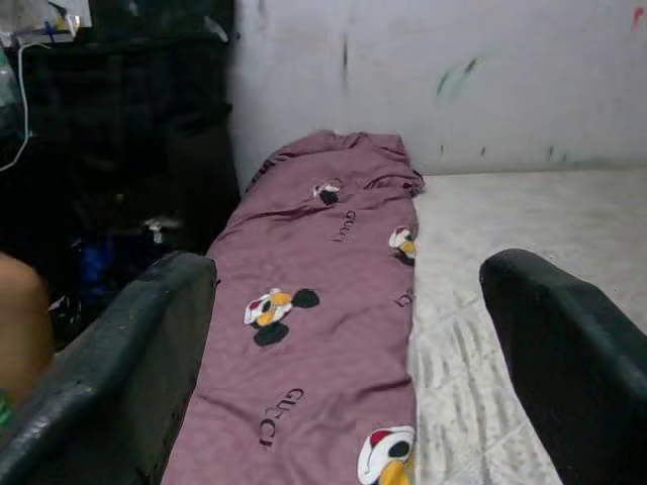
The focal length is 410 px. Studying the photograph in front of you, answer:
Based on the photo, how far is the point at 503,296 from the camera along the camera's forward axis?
0.093m

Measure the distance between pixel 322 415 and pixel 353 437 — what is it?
0.045 metres

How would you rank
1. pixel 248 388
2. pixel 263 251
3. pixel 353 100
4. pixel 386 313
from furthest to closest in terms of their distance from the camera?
pixel 353 100 → pixel 263 251 → pixel 386 313 → pixel 248 388

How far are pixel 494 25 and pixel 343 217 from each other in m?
0.631

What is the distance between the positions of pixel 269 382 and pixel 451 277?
388mm

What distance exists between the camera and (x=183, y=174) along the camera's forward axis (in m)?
1.033

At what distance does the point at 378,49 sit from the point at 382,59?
0.092 feet

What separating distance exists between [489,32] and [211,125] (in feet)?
2.438

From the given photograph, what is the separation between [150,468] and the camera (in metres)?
0.067

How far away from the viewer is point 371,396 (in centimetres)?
52.0

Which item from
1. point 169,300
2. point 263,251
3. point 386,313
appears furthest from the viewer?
point 263,251

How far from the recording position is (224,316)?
0.709 meters

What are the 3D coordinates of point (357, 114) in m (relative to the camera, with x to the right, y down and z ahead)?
(0.089, -0.362, 1.198)

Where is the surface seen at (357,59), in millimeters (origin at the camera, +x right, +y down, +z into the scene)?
(84, -495, 1132)

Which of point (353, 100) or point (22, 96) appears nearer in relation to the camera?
point (22, 96)

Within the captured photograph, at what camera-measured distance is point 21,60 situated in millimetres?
890

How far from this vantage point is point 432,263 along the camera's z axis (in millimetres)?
809

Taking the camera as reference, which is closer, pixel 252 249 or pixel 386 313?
pixel 386 313

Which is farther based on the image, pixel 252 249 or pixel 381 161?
pixel 381 161

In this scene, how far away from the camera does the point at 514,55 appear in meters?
1.061

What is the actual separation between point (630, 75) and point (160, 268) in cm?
130.9

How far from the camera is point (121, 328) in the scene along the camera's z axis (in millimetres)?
63

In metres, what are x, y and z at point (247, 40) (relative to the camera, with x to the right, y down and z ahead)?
(-0.225, -0.560, 1.159)
